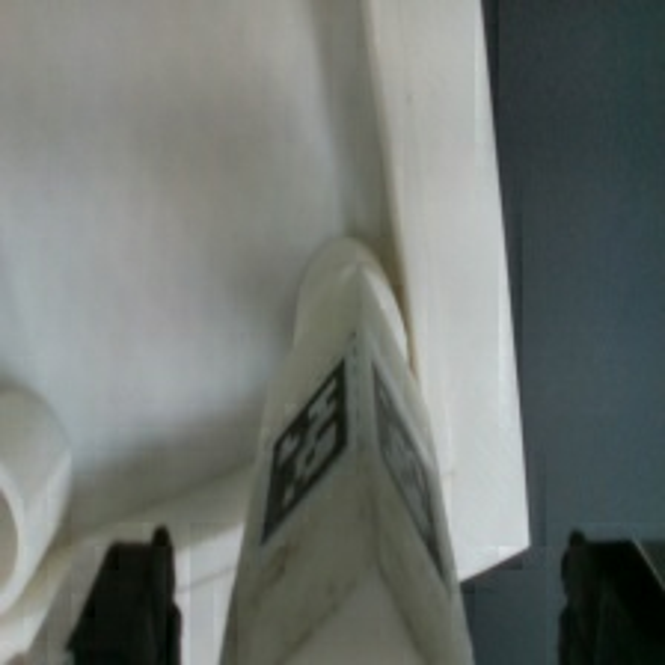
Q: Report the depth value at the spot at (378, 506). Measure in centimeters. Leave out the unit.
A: 6.9
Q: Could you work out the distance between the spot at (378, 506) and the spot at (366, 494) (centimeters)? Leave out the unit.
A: 0.2
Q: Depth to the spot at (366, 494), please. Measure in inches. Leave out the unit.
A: 2.8
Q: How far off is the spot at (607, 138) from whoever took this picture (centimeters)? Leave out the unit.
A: 15.3
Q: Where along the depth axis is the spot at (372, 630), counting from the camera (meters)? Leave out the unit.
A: 0.062
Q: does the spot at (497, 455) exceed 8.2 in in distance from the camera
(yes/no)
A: No
